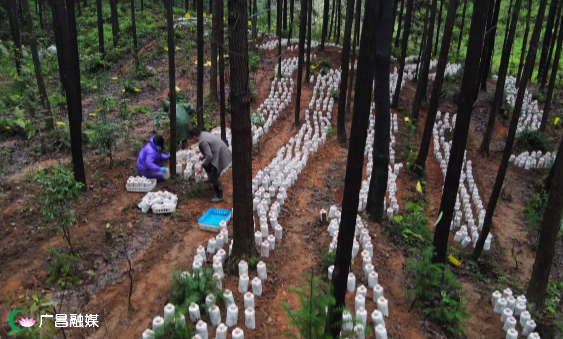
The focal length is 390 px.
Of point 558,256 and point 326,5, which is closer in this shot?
point 558,256

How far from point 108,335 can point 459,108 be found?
5554mm

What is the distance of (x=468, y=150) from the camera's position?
14469 millimetres

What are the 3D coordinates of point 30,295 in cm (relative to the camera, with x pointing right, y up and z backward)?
(-338, -170, -527)

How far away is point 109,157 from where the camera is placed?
31.7ft

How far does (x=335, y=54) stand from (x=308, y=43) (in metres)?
7.58

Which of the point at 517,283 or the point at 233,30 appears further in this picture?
the point at 517,283

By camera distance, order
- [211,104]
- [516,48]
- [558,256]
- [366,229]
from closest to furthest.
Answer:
[366,229] → [558,256] → [211,104] → [516,48]

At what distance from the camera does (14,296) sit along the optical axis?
5.24m

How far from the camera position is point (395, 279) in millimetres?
6148

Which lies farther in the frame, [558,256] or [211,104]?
[211,104]

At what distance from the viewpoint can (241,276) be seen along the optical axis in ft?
17.5

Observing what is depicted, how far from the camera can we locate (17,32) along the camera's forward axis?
15.8m

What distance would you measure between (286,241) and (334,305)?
2906mm

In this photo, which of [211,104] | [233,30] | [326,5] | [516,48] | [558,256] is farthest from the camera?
[516,48]

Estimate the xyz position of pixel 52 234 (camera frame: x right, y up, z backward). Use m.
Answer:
(-3.93, -1.11, -6.69)

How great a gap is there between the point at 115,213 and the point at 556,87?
78.5ft

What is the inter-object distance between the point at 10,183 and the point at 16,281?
407 centimetres

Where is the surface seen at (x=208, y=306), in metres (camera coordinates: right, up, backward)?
(-0.90, -1.70, -4.82)

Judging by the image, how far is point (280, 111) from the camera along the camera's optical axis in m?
14.6

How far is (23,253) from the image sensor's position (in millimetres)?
6172

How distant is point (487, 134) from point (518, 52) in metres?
20.0

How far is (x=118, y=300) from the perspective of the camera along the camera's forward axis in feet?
17.1
